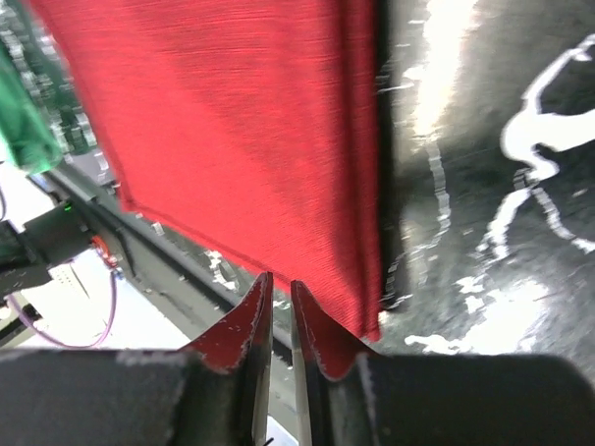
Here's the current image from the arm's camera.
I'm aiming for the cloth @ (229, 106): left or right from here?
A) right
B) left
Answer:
B
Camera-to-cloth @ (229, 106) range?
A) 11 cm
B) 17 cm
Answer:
B
